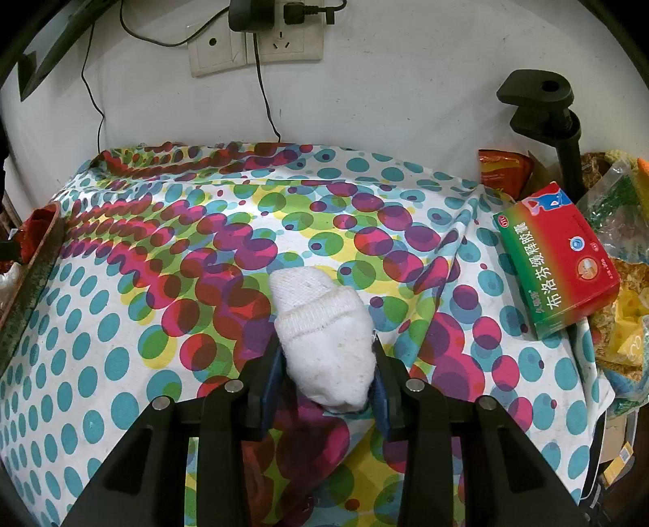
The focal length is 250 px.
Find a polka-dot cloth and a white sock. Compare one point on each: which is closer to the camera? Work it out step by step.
Polka-dot cloth: pixel (154, 303), depth ≈ 14.5 cm
White sock: pixel (323, 322), depth ≈ 9.7 cm
Depths: 9.7 < 14.5
Closer to the camera: white sock
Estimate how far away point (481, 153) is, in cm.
22.3
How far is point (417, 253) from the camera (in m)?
0.171
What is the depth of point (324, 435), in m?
0.090
